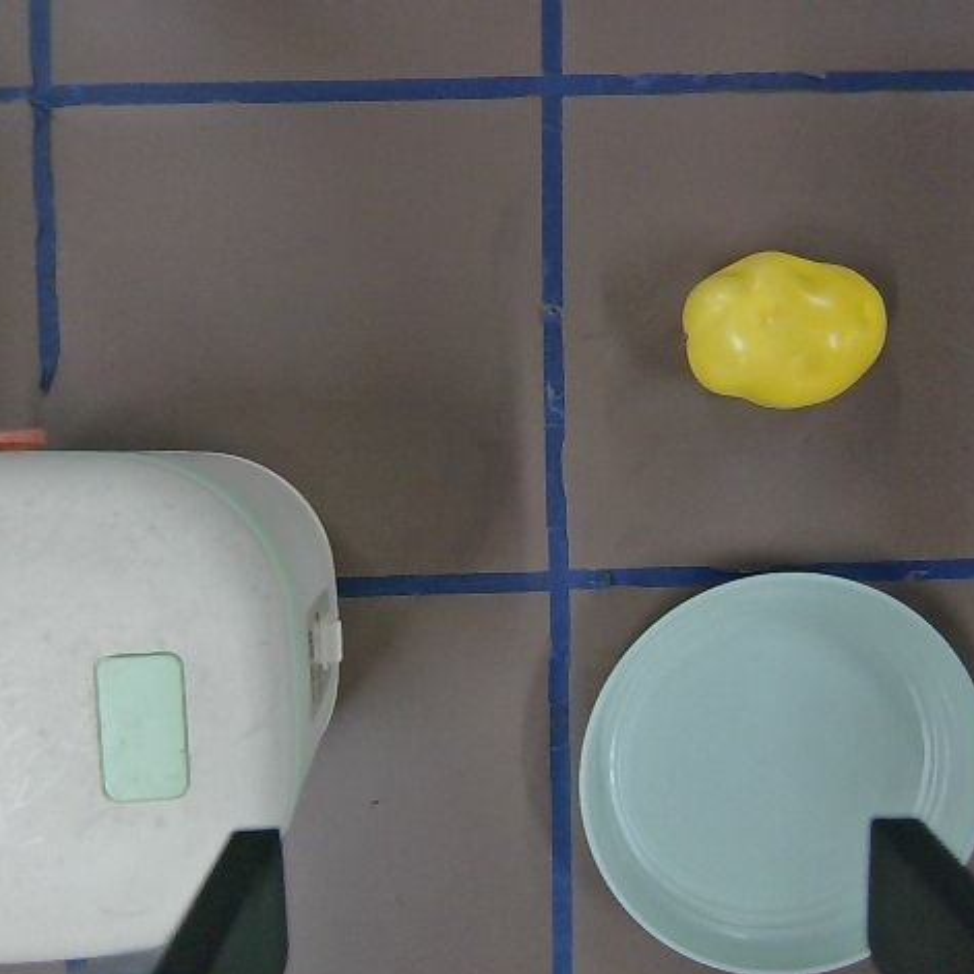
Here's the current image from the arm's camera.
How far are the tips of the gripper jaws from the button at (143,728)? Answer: roughly 17.9 centimetres
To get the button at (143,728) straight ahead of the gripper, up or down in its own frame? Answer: down
